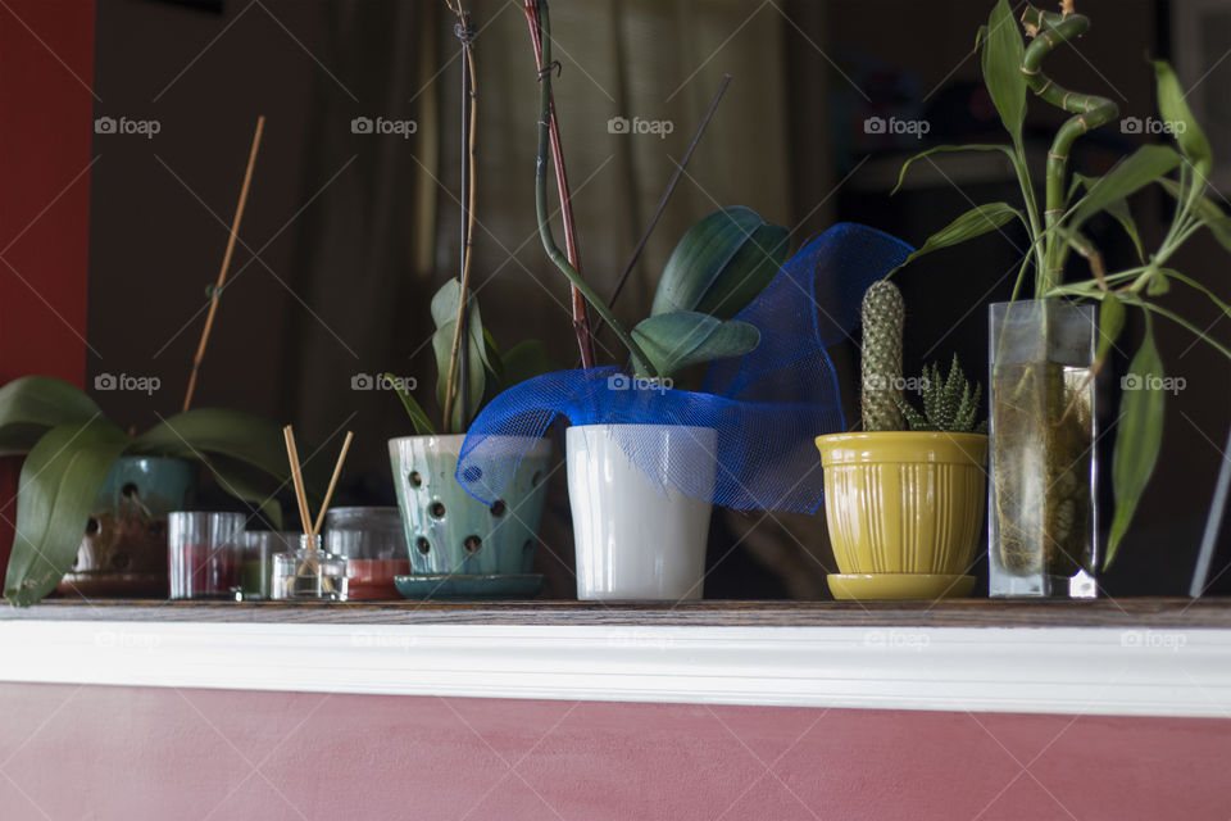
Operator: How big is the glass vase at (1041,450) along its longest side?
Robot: 0.19 meters.
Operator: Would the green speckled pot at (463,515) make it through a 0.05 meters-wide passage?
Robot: No.
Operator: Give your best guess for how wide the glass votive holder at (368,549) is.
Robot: 0.06 meters.
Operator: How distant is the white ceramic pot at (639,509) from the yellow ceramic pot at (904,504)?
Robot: 0.19 meters.
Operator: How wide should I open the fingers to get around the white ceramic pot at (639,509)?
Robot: 0.10 meters.
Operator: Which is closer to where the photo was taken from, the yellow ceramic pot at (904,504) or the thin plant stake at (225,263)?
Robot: The yellow ceramic pot.
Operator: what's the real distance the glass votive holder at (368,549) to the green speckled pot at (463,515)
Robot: 0.13 meters.
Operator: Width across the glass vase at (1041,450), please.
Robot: 0.07 meters.
